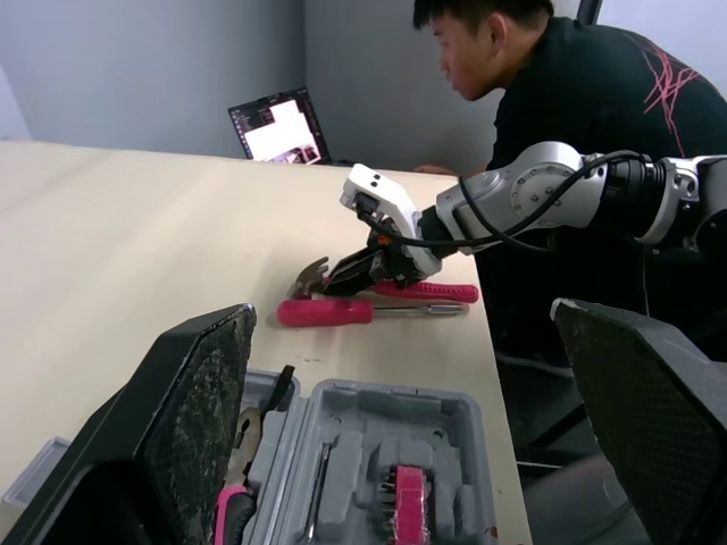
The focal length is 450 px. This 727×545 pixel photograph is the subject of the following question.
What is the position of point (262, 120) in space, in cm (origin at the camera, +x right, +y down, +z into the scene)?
(-23.9, -35.4, 103.3)

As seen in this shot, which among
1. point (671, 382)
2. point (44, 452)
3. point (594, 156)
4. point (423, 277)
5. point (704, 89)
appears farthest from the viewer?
point (704, 89)

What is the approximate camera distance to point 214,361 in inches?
3.03

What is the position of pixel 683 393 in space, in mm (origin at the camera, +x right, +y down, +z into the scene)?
(44, 17, 62)

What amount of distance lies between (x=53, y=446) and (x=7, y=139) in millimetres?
806

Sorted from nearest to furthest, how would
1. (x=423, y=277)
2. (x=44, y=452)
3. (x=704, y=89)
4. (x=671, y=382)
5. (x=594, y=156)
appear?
(x=671, y=382), (x=44, y=452), (x=594, y=156), (x=423, y=277), (x=704, y=89)

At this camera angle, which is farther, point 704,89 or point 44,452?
point 704,89

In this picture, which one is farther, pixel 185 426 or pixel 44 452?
pixel 44 452

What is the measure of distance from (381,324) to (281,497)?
7.47 inches

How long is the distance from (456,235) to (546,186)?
0.083 m

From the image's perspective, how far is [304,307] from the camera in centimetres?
40.3

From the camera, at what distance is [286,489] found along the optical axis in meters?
0.254

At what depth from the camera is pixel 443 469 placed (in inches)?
10.95

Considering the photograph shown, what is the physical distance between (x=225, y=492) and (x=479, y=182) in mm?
285

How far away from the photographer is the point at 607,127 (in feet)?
2.138

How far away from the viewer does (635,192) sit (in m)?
0.316

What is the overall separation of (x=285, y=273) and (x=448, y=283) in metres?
0.171

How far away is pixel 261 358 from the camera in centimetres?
36.9

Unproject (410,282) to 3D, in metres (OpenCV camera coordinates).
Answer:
(0.041, 0.008, 0.414)

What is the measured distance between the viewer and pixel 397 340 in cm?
39.4

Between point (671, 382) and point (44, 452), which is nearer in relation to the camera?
point (671, 382)

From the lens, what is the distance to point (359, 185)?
0.363 metres

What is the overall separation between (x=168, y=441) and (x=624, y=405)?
0.240 ft
